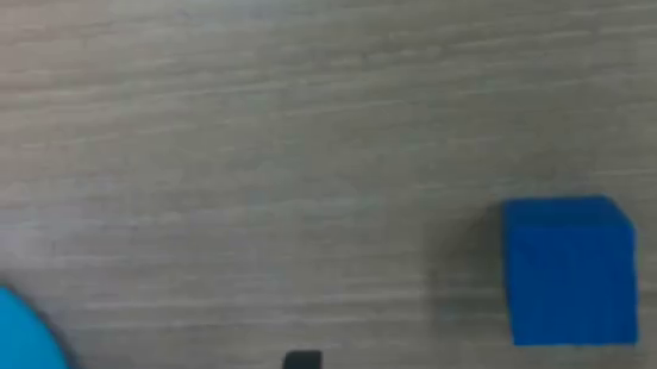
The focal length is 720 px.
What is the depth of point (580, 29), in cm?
17.1
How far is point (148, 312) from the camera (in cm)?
18.6
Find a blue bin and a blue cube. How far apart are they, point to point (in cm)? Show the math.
Blue bin: at (26, 355), depth: about 18.1 cm
Blue cube: at (569, 271), depth: about 15.0 cm
Gap in the image plane: about 12.9 cm
Depth gap = 18.1 - 15.0 = 3.1 cm
Straight-line distance = sqrt(gap in the image plane^2 + depth gap^2) = sqrt(12.9^2 + 3.1^2) = 13.3 cm
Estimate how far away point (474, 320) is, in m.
0.180
